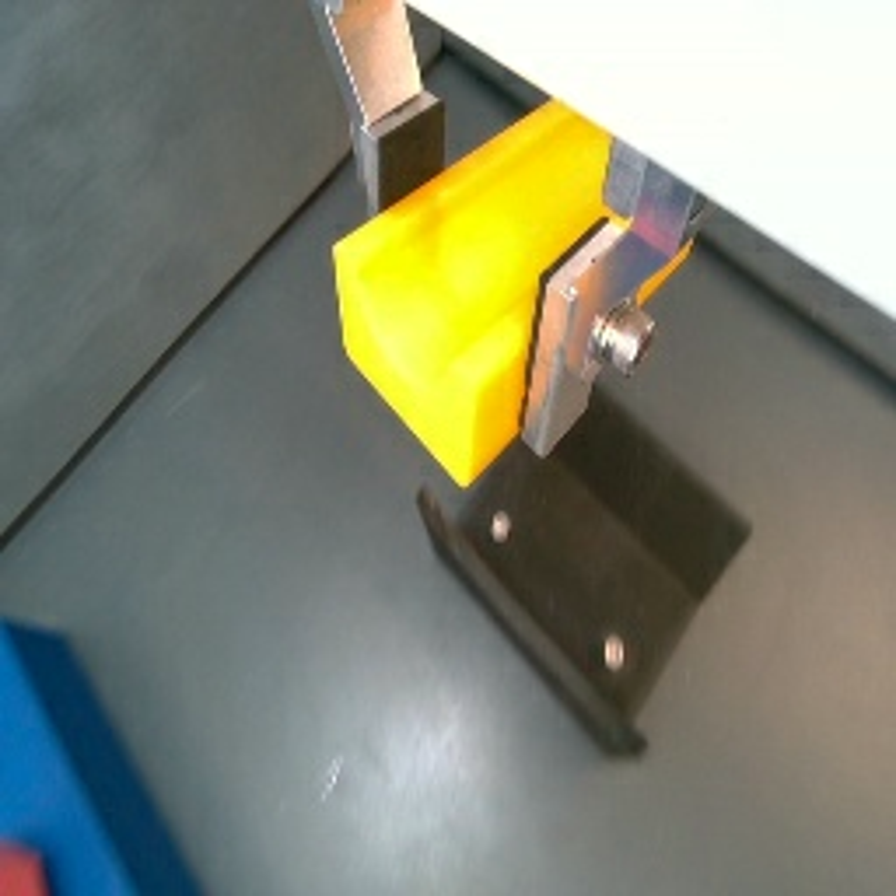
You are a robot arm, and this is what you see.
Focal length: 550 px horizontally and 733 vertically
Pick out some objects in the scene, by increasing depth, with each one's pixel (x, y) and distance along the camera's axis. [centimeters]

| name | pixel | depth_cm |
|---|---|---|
| blue box | [71, 792] | 25.0 |
| black metal bracket | [596, 554] | 29.6 |

